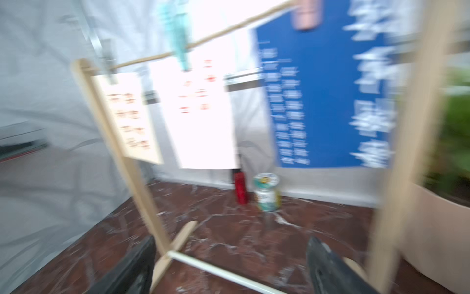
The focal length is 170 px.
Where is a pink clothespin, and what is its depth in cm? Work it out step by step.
Position in the image: (307, 12)
Edge pixels: (293, 15), (322, 15)
Apparent size = 322 - 293 = 29 px
Real size ≈ 2.1 cm
Distance from the camera = focal length × real size / apparent size = 170 × 2.1 / 29 = 12.3 cm
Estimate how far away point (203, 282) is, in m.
0.384
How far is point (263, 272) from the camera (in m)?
0.375
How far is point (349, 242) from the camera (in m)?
0.393
